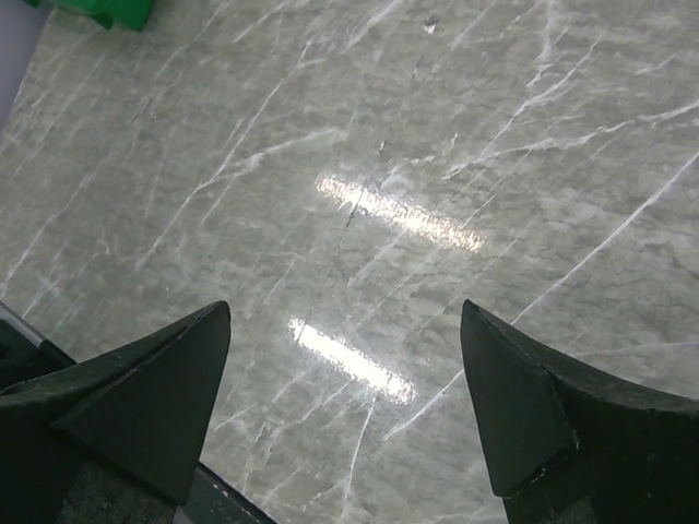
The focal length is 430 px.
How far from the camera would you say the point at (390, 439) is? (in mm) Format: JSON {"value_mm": 315}
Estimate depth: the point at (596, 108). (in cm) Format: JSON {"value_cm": 29.2}
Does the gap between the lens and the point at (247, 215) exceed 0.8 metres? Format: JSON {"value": false}
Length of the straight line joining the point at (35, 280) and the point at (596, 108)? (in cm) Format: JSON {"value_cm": 58.0}
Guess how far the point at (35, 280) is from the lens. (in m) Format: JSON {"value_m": 0.484}
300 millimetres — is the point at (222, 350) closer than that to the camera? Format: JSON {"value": true}
